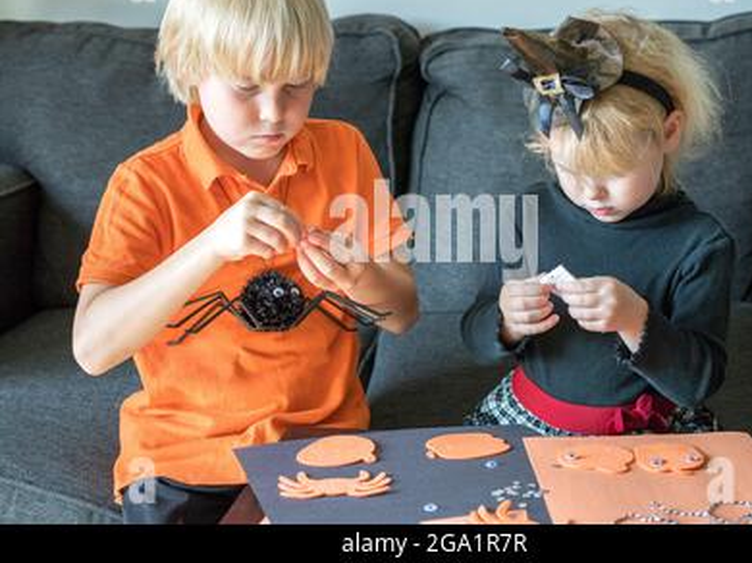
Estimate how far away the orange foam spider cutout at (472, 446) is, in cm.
124.7
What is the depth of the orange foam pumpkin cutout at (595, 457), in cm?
119.9
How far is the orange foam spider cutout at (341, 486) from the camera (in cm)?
114.8
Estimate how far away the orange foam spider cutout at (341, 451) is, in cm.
122.8
